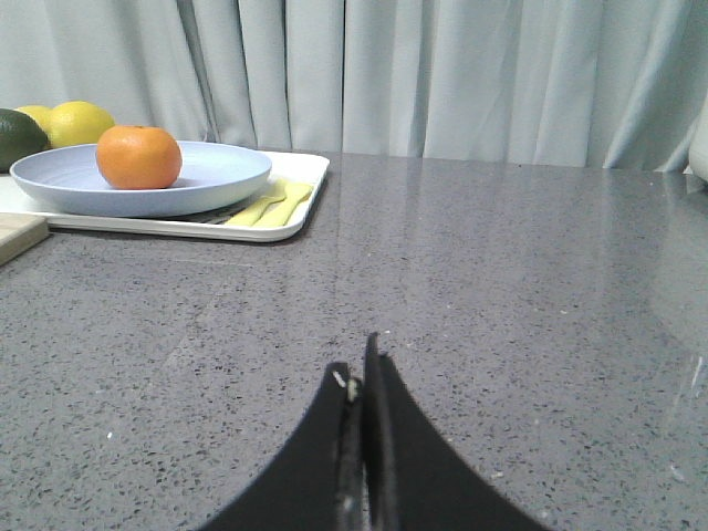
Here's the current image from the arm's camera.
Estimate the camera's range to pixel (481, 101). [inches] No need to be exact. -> 28 inches
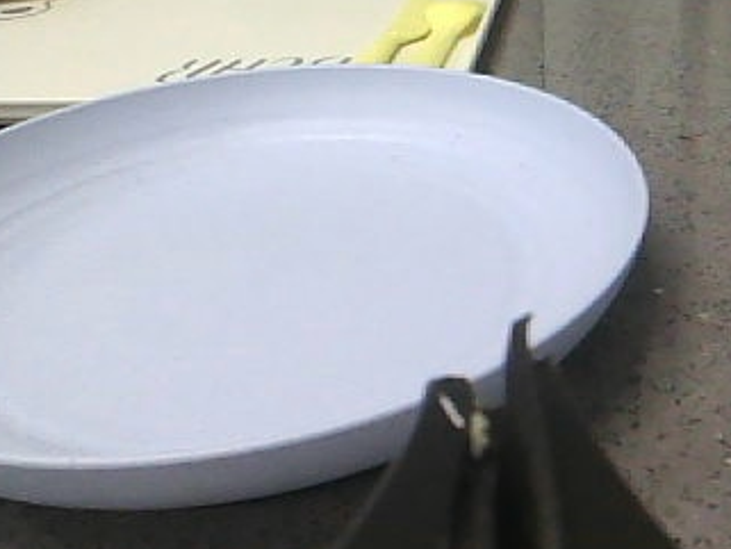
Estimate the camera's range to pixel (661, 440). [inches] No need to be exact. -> 10 inches
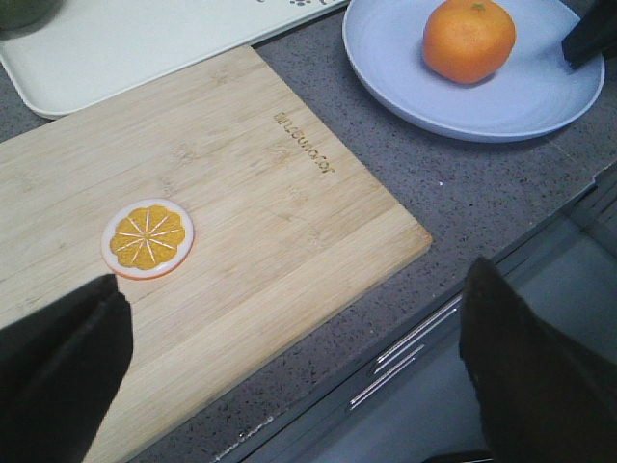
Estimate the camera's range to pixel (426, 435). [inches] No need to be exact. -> 40 inches
